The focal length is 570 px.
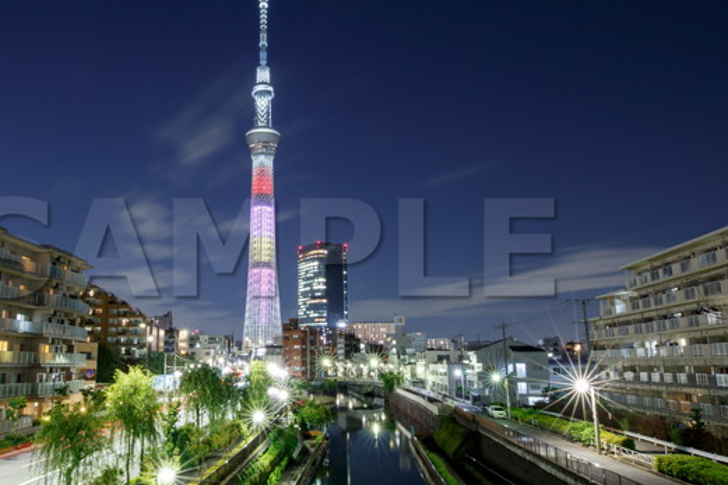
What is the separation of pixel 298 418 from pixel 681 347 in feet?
118

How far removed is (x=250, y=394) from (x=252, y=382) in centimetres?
302

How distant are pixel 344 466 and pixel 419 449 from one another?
7545 millimetres

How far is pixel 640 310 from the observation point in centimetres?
5575

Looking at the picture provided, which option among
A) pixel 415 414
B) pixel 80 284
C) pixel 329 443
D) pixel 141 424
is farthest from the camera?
pixel 415 414

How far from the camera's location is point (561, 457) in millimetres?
30570

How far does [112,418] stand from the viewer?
67.0 feet

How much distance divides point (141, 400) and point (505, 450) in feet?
88.1

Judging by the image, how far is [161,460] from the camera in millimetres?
21924

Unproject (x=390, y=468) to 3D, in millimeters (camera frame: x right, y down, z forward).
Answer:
(1821, 19259, 49808)

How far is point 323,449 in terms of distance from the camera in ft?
178

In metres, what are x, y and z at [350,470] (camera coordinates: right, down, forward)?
(-1.55, 19.29, 48.95)

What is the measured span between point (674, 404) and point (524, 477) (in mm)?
18754

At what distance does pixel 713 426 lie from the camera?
4278 cm

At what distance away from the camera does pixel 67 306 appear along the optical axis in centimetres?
4556

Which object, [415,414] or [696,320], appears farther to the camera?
[415,414]

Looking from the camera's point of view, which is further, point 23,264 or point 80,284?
point 80,284

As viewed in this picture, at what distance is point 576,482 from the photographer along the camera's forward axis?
92.2ft

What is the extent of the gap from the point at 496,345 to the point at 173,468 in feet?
214

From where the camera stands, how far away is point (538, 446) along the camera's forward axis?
1332 inches

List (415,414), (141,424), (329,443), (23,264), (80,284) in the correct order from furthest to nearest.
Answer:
(415,414) > (329,443) > (80,284) > (23,264) > (141,424)

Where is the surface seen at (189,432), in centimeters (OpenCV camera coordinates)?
(-987, 1066, 3075)

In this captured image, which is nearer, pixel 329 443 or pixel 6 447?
pixel 6 447
